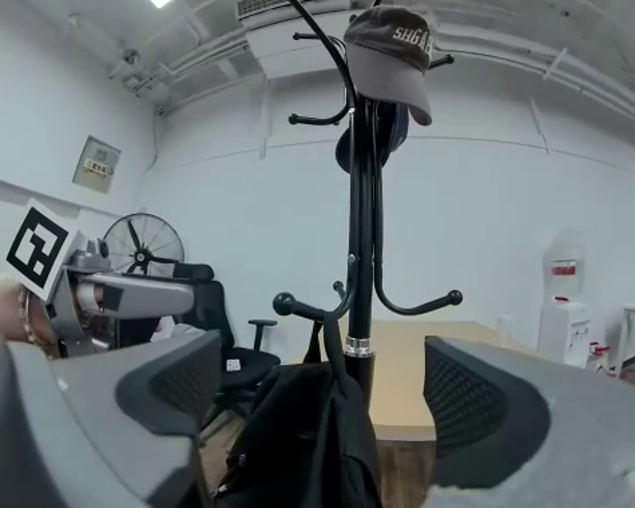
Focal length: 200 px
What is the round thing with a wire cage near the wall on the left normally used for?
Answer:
Blowing air to cool people
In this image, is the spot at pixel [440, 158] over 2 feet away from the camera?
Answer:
Yep.
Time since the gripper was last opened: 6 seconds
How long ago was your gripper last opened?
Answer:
6 seconds
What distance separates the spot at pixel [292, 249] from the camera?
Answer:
That's 4.9 feet.
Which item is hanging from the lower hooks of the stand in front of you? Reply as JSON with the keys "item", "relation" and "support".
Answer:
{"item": "black bag", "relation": "hanging on", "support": "coat stand"}
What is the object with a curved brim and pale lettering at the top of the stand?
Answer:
It is a baseball cap.
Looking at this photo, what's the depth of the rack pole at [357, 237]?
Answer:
Close to 0.9 feet.
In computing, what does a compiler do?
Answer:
Translates source code into machine code
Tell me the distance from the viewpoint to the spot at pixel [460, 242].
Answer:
The camera is 3.9 feet from the spot at pixel [460, 242].
